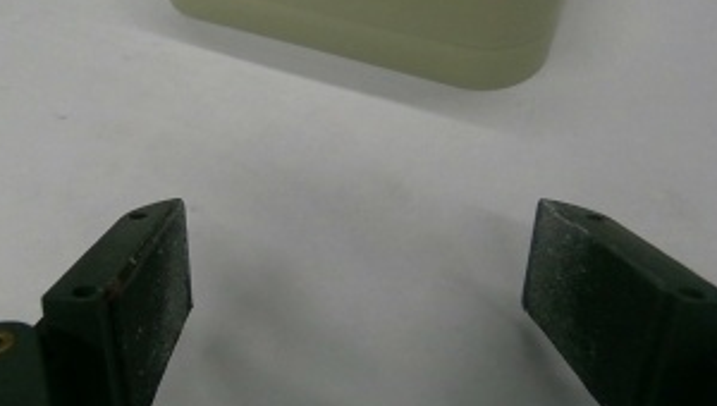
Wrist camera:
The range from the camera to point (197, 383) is 10.3 cm.
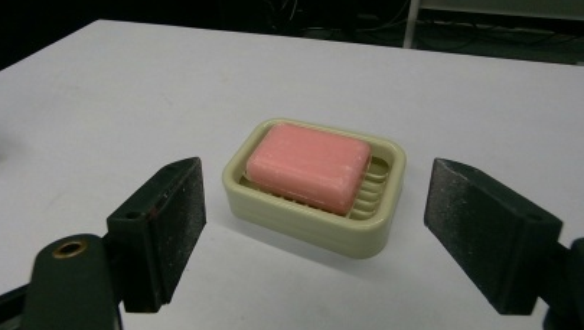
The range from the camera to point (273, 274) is 20.7 cm.
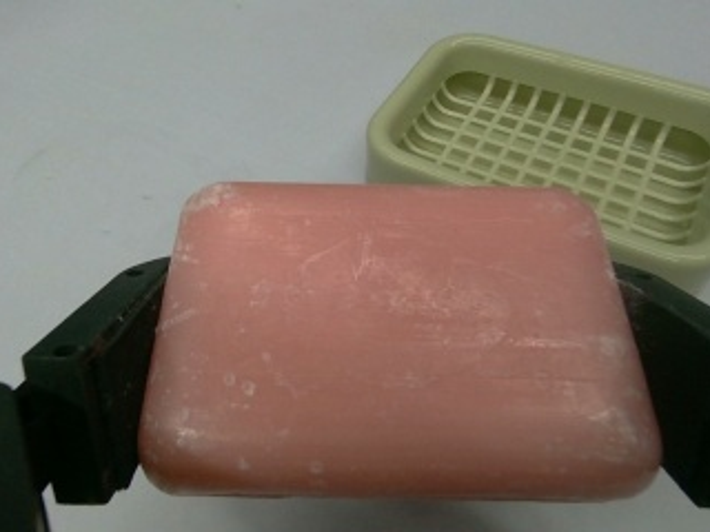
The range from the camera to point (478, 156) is 18.5 cm.
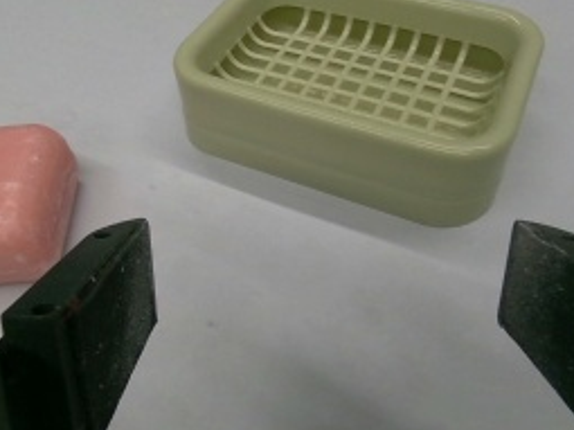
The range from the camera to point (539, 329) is 8.6 cm.
